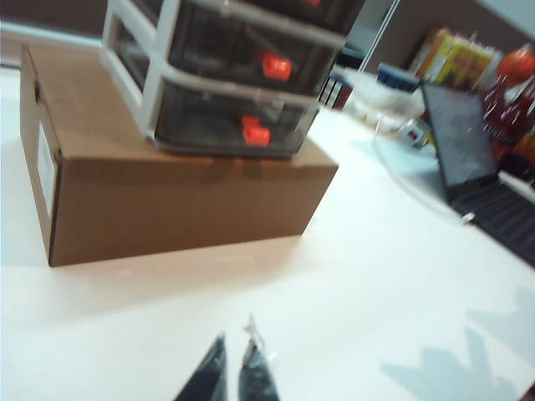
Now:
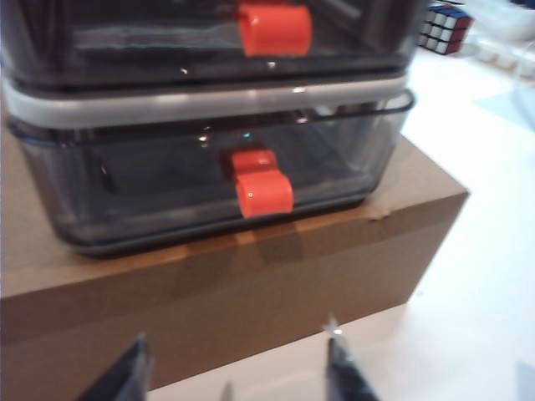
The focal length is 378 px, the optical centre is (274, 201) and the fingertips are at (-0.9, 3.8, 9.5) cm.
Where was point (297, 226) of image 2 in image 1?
[261, 161]
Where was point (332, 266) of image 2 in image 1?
[271, 191]
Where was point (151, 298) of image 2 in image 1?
[191, 181]
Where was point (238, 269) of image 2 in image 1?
[232, 176]
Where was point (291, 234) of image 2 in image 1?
[258, 165]
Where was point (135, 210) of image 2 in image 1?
[194, 133]
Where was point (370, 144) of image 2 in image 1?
[297, 128]
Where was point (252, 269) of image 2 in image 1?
[238, 178]
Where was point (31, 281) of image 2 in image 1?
[143, 155]
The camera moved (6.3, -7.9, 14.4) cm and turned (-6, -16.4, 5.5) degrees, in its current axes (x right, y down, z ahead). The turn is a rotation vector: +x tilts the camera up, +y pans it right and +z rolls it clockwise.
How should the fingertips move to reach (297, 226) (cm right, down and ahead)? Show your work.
In image 1: (261, 161)
Lens distortion: small
Corrected for the turn = (261, 161) rotated by (6, 16.4, -5.5) degrees = (366, 114)
Parallax in y = 114 - 226 = -112 px
Pixels from centre = 114 - 201 = -87 px
Depth = (focal length * move down - pixels from centre * move ahead) / parallax = (378 * (-7.9) - (-87) * 14.4) / (-112) = (-2986.2 - (-1252.8)) / (-112) = -1733.4 / (-112) = 15.5 cm
Right of the camera = (x - centre x) * depth / focal length = (297 - 274) * 15.5 / 378 = 0.9 cm
Down from the camera = (y - centre y) * depth / focal length = (226 - 201) * 15.5 / 378 = 1.0 cm
Offset = (right, down, depth) - fingertips = (0.9, 1.0, 15.5) - (-0.9, 3.8, 9.5) = (1.8, -2.8, 6.0) cm
Between the fingers? no
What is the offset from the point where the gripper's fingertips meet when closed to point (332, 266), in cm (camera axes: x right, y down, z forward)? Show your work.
In image 1: (271, 191)
Lens distortion: small
Corrected for the turn = (271, 191) rotated by (6, 16.4, -5.5) degrees = (379, 145)
Parallax in y = 145 - 266 = -121 px
Pixels from centre = 145 - 201 = -56 px
Depth = (focal length * move down - pixels from centre * move ahead) / parallax = (378 * (-7.9) - (-56) * 14.4) / (-121) = (-2986.2 - (-806.4)) / (-121) = -2179.8 / (-121) = 18.0 cm
Right of the camera = (x - centre x) * depth / focal length = (332 - 274) * 18.0 / 378 = 2.8 cm
Down from the camera = (y - centre y) * depth / focal length = (266 - 201) * 18.0 / 378 = 3.1 cm
Offset = (right, down, depth) - fingertips = (2.8, 3.1, 18.0) - (-0.9, 3.8, 9.5) = (3.7, -0.7, 8.5) cm
Between the fingers? no
